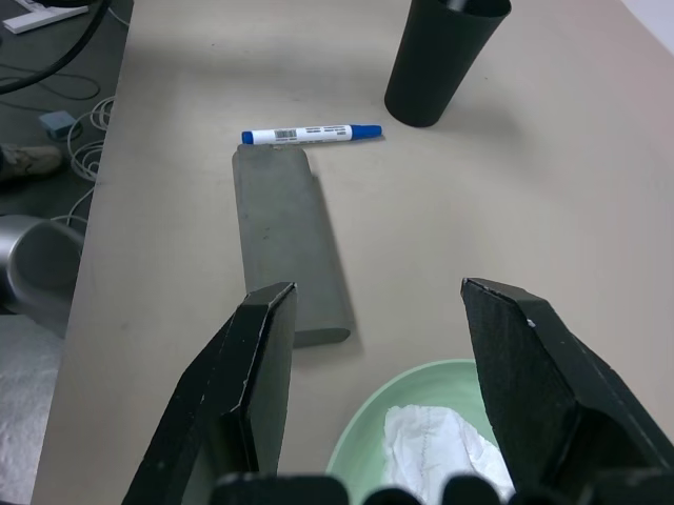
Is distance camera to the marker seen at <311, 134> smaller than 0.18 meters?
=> No.
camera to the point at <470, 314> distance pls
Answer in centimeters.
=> 9.3 centimeters.
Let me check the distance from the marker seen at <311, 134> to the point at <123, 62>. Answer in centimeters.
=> 14.1 centimeters.
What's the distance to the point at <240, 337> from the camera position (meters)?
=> 0.068 meters.
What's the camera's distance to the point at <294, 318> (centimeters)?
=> 9.0 centimeters.
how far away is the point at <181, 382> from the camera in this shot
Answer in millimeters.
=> 63 millimeters.
